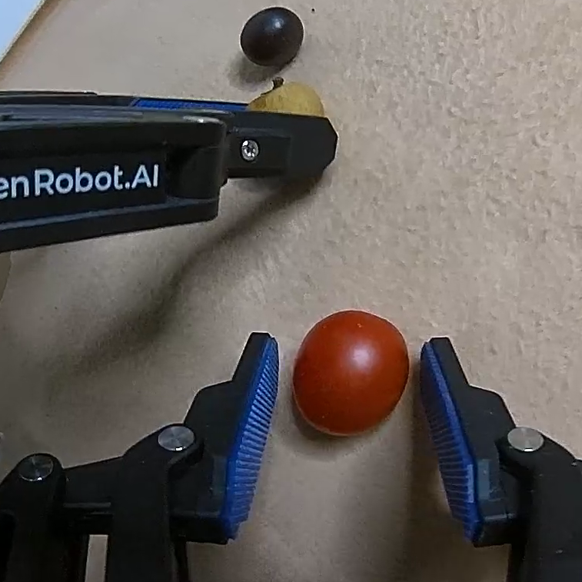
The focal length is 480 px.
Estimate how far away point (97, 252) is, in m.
0.185
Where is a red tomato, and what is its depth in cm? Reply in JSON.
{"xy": [349, 370], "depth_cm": 11.3}
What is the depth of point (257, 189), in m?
0.168
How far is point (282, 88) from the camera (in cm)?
15.5
